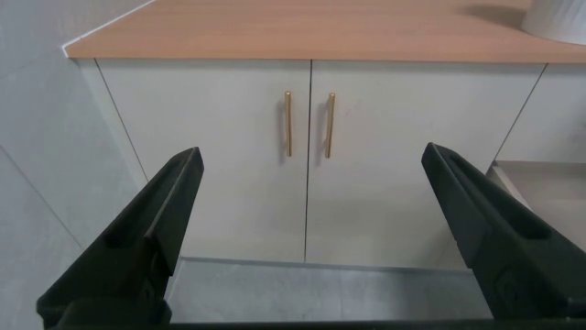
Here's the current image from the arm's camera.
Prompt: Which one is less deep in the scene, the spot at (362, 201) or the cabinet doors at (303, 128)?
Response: cabinet doors at (303, 128)

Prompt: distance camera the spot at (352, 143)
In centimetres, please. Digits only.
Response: 60

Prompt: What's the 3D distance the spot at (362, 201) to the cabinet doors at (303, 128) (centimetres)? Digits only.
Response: 25

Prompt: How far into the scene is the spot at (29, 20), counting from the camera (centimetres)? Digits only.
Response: 43

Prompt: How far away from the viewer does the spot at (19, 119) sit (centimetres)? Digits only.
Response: 42

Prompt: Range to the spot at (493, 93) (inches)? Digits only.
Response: 20

